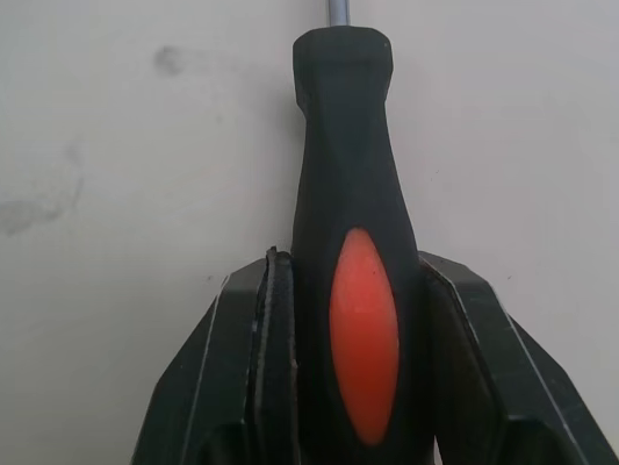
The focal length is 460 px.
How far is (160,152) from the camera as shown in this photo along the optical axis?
0.363ft

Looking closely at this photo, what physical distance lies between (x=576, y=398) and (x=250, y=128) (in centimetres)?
8.6

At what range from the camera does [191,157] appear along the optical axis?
4.33 inches

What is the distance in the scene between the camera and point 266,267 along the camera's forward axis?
83mm

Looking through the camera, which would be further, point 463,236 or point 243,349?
point 463,236

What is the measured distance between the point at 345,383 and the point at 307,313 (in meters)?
0.013

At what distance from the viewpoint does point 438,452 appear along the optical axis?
0.268 feet

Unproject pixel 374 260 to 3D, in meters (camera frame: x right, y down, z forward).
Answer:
(0.011, 0.005, 0.080)

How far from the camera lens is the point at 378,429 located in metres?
0.074

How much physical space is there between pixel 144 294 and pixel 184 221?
0.060 ft

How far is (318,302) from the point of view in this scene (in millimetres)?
78

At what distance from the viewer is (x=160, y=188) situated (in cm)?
10.8

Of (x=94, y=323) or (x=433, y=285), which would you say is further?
(x=94, y=323)

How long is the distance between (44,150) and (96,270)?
35mm

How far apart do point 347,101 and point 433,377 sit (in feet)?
0.176

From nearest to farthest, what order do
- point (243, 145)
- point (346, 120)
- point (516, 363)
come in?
1. point (516, 363)
2. point (346, 120)
3. point (243, 145)

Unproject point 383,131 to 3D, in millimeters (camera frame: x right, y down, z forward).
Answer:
(15, -20, 90)

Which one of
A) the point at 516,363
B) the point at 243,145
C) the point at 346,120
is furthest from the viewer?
the point at 243,145

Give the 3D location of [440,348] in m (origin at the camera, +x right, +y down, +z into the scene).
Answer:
(0.021, 0.019, 0.074)

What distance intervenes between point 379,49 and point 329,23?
3.1cm

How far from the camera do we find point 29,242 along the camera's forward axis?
0.344 ft

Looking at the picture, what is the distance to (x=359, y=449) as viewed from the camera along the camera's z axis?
0.240ft

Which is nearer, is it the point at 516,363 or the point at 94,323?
the point at 516,363
